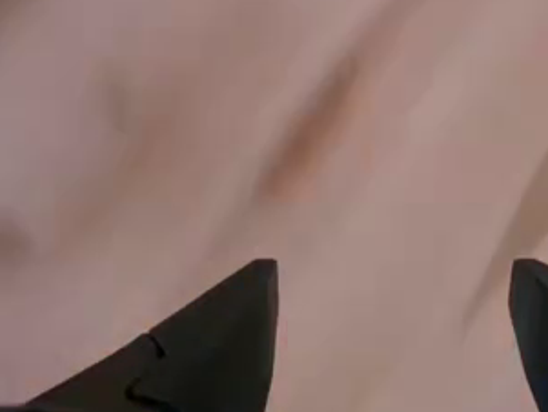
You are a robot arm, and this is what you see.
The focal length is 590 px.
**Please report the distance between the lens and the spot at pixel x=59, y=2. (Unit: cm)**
18.5cm.

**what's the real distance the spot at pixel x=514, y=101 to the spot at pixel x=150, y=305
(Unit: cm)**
15.7cm.

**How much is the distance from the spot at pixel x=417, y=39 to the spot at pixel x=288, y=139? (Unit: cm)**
6.1cm.

